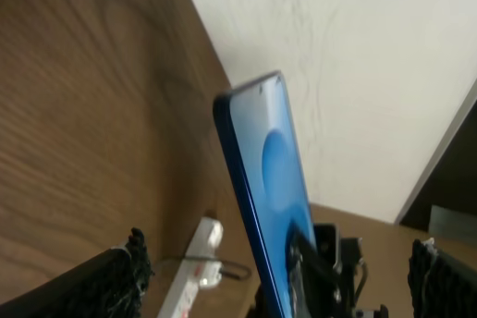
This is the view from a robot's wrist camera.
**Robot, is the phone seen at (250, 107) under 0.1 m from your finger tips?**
Yes

